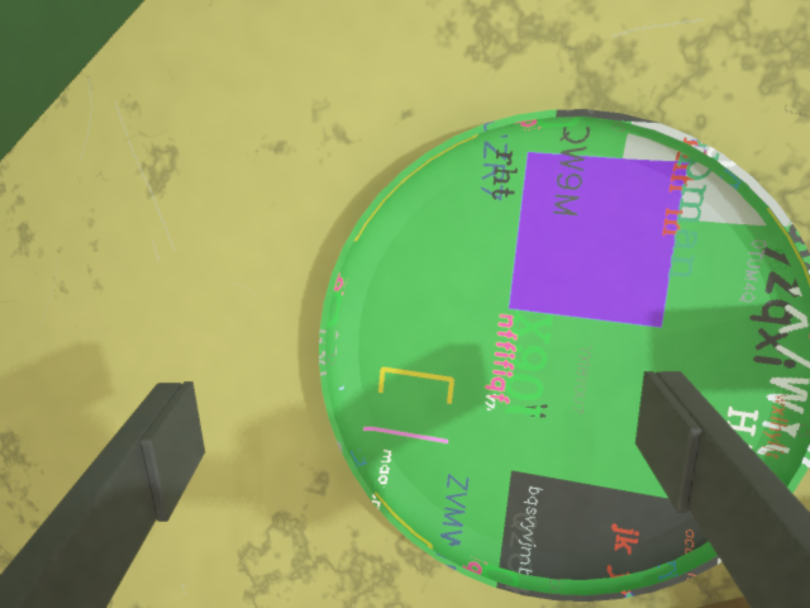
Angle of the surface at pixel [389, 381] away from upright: 90 degrees
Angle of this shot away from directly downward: 14 degrees
